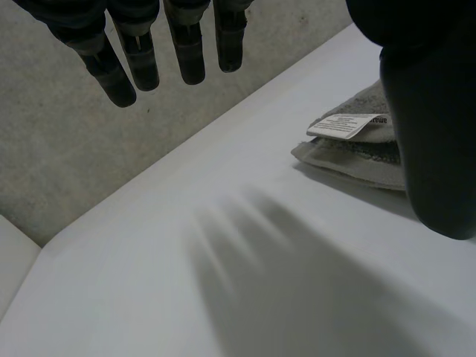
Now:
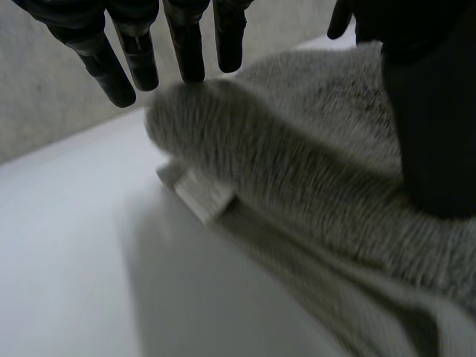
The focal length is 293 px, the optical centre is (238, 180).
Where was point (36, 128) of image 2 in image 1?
[151, 144]
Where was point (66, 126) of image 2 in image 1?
[172, 139]
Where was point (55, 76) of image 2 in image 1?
[159, 98]
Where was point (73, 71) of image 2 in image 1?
[171, 90]
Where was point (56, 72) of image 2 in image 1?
[159, 94]
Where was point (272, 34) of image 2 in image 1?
[337, 11]
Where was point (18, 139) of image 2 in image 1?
[139, 157]
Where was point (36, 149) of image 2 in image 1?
[152, 162]
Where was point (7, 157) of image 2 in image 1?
[133, 173]
